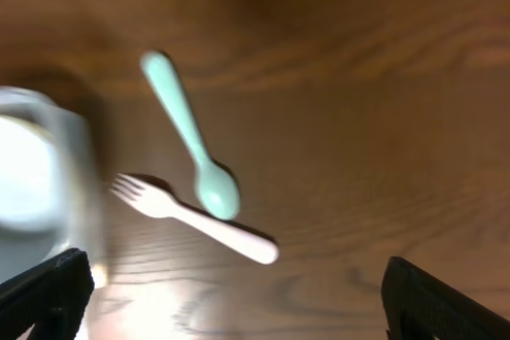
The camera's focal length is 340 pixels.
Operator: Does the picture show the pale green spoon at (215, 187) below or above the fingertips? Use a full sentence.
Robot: In the picture, the pale green spoon at (215, 187) is above the fingertips.
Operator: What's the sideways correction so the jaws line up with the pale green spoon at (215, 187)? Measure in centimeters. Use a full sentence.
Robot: Lining my fingers up with the pale green spoon at (215, 187) takes a sideways move of 1.5 centimeters left.
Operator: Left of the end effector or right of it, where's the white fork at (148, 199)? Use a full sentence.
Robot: The lateral correction needed for the white fork at (148, 199) is to the left.
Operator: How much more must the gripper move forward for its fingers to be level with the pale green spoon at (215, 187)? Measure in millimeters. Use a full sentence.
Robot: Along where the gripper points, the separation between its tips and the pale green spoon at (215, 187) is 188 millimeters.
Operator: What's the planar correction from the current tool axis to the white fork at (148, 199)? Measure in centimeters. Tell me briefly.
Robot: Move the gripper 7.5 centimeters left and 8.6 centimeters down.
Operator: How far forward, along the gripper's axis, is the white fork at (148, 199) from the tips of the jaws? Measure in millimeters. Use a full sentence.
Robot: The fingertips would come level with the white fork at (148, 199) after a forward move of 183 millimeters.
